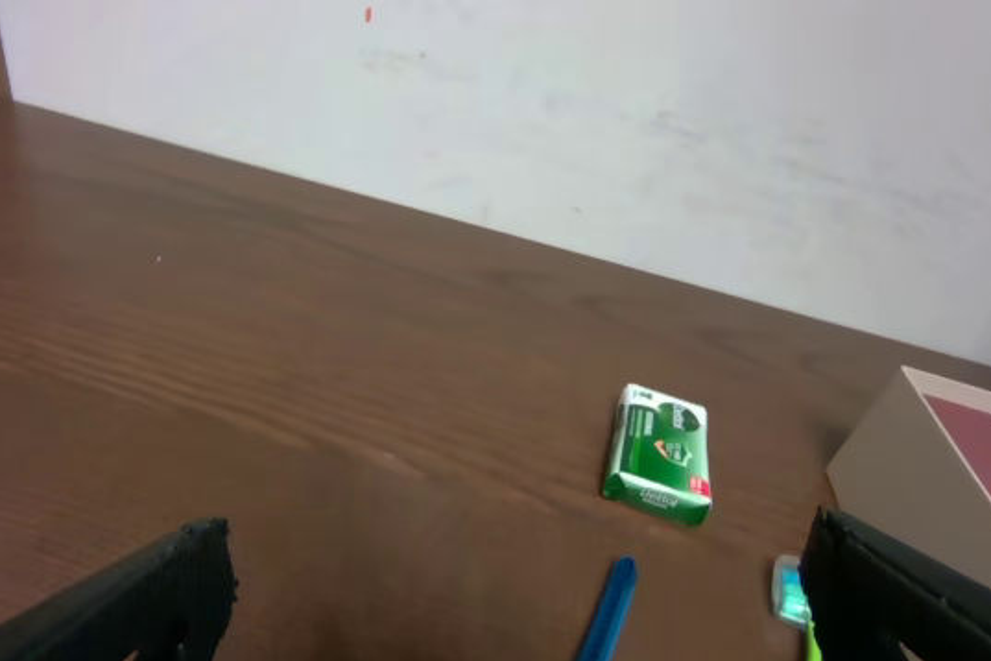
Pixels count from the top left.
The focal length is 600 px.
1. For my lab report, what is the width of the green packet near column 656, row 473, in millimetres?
approx. 56 mm
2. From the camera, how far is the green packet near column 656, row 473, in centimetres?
approx. 33.1 cm
